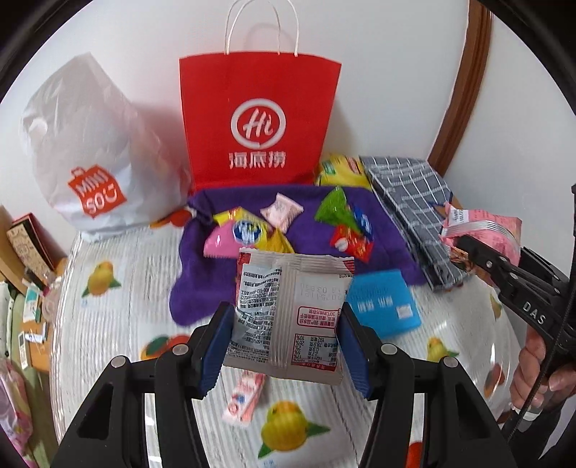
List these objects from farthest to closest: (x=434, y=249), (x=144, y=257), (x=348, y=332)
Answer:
(x=434, y=249) → (x=144, y=257) → (x=348, y=332)

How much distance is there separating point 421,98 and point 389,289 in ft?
1.738

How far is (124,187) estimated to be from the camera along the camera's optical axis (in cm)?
25.7

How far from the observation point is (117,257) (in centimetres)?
29.5

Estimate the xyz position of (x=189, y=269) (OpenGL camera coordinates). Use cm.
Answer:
(-11.9, -2.5, -26.3)

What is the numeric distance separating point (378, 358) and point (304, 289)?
0.169ft

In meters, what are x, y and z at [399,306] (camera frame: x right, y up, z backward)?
(0.140, -0.068, -0.235)

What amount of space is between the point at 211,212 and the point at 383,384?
1.191 feet

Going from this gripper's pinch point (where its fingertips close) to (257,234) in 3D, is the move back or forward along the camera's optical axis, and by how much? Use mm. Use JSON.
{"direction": "forward", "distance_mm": 157}

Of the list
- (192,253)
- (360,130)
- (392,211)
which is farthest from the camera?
(360,130)

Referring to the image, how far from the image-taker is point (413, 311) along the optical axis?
234mm

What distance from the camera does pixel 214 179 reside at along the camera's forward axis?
1.178ft

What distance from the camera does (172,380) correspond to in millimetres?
58

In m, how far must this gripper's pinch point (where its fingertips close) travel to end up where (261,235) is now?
0.171

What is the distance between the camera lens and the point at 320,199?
415mm

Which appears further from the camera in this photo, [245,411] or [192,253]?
[192,253]

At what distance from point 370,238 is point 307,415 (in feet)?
0.939

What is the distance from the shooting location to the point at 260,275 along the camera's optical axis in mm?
115

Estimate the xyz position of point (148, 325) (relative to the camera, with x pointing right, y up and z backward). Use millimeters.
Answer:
(-178, -100, -241)

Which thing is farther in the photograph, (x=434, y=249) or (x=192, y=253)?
(x=434, y=249)

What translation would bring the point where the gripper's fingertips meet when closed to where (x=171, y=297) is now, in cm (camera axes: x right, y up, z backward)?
(-13.9, -2.5, -11.5)

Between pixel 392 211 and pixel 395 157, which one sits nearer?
pixel 392 211

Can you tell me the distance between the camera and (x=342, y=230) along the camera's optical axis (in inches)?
14.14

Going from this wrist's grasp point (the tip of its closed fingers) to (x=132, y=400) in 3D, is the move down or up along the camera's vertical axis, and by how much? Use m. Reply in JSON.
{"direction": "down", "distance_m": 0.018}

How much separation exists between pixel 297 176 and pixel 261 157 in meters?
0.078

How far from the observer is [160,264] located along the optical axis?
301 millimetres

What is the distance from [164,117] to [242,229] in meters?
0.292
